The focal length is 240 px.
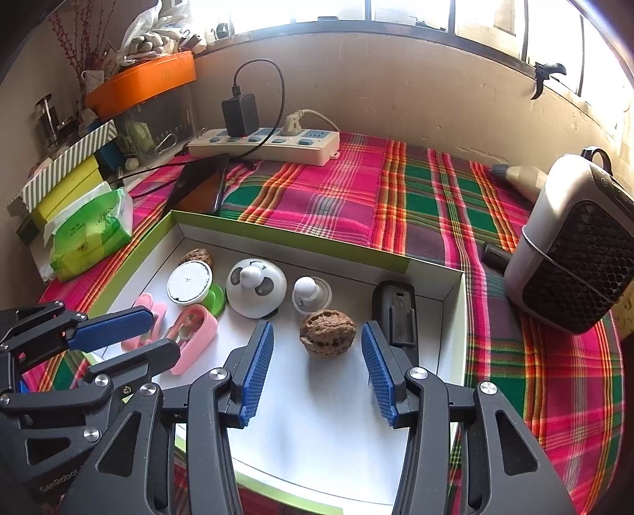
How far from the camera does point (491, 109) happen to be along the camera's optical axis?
0.265m

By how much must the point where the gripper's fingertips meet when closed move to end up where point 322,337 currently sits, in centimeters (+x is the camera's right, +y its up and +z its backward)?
(0.3, -0.1, 0.5)

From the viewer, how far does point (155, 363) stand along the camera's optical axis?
3.74 inches

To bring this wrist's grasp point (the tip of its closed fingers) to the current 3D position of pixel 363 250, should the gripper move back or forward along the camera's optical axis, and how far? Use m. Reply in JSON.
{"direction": "forward", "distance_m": 0.022}

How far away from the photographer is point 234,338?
150mm

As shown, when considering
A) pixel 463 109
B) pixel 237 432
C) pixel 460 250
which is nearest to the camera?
pixel 237 432

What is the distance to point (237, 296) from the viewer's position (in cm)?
15.7

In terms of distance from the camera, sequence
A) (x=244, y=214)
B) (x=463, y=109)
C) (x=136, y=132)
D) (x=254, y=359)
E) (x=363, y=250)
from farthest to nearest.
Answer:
(x=136, y=132), (x=463, y=109), (x=244, y=214), (x=363, y=250), (x=254, y=359)

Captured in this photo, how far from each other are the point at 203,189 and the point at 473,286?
300mm

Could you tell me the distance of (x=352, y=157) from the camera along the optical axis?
0.317m

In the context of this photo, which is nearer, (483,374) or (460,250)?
(483,374)

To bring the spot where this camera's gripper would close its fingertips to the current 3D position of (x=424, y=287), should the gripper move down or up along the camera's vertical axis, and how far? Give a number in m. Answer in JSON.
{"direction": "up", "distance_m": 0.022}

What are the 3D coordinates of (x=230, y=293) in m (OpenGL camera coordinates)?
(-0.058, -0.019, -0.160)

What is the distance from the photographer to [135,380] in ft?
0.254

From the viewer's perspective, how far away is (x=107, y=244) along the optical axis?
0.648 feet

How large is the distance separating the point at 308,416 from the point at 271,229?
0.402ft

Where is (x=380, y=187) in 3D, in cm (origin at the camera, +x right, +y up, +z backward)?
(7.4, 9.0, -26.4)

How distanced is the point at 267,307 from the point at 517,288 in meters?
0.184

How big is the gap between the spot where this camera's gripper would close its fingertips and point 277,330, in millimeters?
36

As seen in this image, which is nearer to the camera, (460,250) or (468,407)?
(468,407)

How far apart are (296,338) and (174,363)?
7.7cm

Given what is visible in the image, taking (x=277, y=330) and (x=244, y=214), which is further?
(x=244, y=214)

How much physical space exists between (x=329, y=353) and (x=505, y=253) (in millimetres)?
188

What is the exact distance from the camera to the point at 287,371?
0.136m

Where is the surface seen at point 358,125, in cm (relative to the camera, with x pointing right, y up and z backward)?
(7.9, 25.7, -39.1)

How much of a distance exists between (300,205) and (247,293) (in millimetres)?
119

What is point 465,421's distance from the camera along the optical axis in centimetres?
6.1
